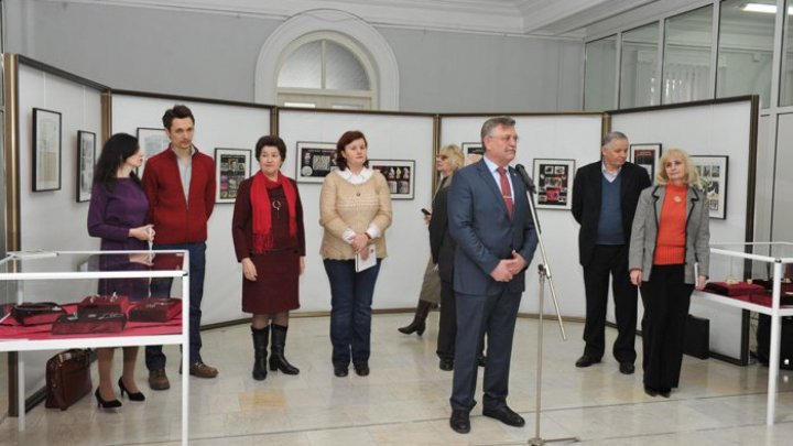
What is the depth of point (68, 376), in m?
4.648
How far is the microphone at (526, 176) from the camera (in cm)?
409.0
